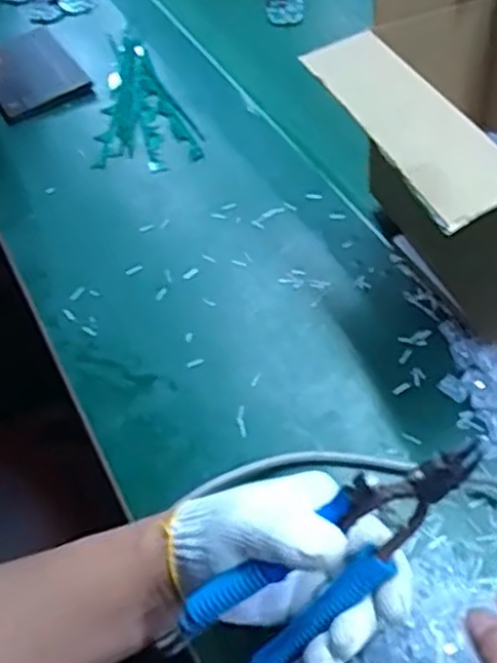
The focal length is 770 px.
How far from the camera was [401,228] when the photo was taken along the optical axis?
665 mm

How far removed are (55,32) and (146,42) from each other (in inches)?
5.25

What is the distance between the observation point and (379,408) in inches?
22.99

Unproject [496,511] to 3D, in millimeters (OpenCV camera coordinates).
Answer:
(168, 121, 521)

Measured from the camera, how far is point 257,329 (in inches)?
25.23

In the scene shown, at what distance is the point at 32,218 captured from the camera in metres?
0.74

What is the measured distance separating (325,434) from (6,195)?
388mm

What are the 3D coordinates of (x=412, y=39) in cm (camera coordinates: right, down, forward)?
(13.6, -24.2, 61.8)

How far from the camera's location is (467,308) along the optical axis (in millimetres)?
647

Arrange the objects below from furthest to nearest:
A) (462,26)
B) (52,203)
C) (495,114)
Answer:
(52,203) → (495,114) → (462,26)

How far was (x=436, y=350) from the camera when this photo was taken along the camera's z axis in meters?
0.60

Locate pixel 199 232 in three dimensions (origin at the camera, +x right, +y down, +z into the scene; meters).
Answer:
(-0.045, -0.092, 0.716)

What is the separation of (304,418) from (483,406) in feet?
0.43

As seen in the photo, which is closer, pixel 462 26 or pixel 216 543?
pixel 216 543

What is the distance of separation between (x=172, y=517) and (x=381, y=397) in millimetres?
192

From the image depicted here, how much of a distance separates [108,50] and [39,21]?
0.352 feet

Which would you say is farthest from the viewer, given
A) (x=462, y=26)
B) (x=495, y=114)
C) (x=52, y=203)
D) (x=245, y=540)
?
(x=52, y=203)

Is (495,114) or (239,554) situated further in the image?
(495,114)

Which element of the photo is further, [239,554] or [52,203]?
[52,203]

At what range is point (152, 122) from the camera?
81.4 centimetres

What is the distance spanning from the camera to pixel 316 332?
633mm

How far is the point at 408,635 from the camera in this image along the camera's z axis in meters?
0.47

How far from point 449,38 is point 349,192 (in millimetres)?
171
